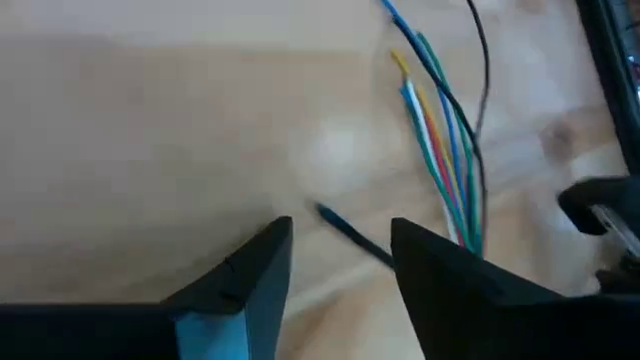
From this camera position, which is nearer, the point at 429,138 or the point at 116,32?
the point at 116,32

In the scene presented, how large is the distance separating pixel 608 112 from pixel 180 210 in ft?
1.311

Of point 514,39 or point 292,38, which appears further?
point 514,39

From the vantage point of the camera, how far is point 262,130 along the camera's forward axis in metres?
0.110

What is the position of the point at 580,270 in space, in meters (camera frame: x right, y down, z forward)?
(0.187, 0.065, 0.231)

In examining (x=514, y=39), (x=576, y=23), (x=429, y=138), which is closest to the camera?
(x=429, y=138)

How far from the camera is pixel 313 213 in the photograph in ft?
0.389

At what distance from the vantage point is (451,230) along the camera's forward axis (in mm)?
160

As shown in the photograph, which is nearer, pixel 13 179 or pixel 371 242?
pixel 13 179

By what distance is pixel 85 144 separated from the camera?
0.083 m

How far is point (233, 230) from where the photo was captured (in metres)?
0.102

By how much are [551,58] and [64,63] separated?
0.315 meters

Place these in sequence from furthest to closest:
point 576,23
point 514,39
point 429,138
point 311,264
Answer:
point 576,23 > point 514,39 > point 429,138 > point 311,264

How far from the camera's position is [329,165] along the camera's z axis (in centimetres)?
12.5

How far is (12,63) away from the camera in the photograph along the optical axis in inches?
3.08

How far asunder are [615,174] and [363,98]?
303mm

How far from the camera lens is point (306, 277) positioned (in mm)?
114

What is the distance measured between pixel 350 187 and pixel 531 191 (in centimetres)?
14.9

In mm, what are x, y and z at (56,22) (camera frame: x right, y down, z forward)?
(-68, -41, 84)

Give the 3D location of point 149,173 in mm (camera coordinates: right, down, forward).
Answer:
(-47, -2, 90)

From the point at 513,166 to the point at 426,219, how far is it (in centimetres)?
9.2

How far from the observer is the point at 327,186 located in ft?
0.405

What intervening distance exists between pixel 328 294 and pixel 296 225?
2.7 centimetres
